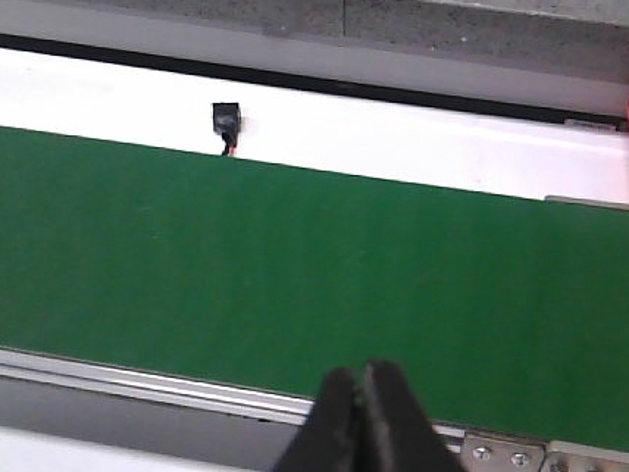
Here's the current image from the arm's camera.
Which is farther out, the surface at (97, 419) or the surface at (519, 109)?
the surface at (519, 109)
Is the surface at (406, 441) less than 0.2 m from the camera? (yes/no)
Yes
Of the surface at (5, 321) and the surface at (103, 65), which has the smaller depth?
It's the surface at (5, 321).
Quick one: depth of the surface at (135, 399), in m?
That's 0.33 m.
